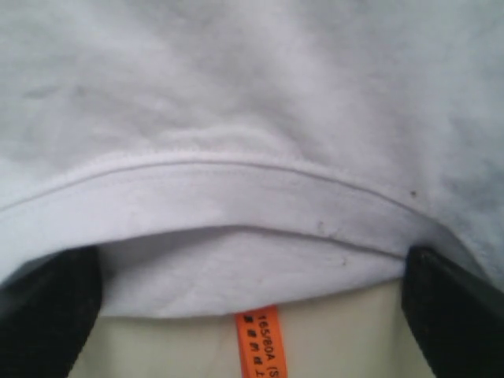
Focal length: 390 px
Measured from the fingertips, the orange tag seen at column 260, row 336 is 18 millimeters away.
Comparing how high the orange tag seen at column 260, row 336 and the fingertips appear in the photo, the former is lower.
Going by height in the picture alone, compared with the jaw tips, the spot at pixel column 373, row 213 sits higher.
